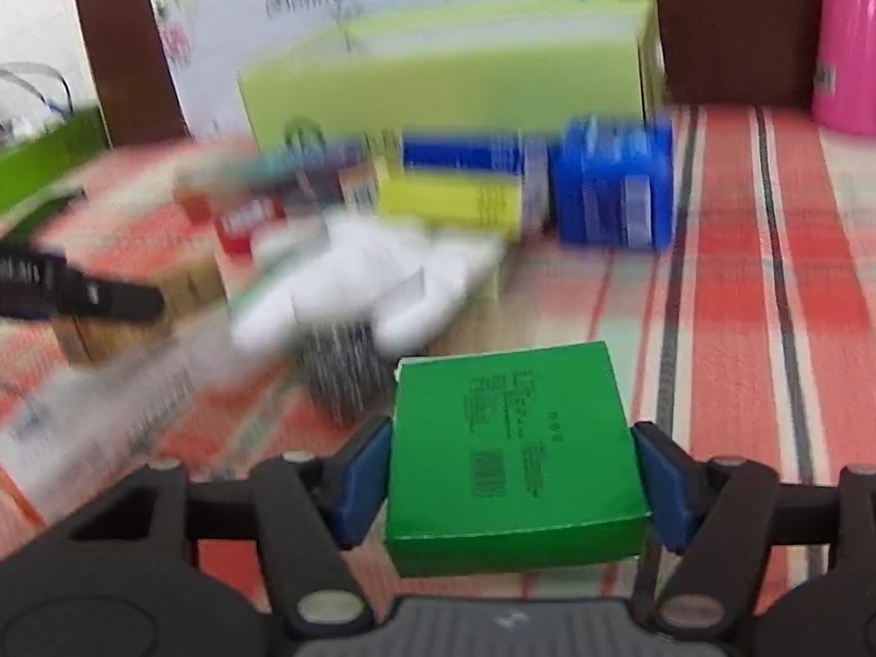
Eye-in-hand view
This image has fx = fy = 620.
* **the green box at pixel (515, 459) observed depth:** 5.0 inches
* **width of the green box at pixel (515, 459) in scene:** 2.0 inches
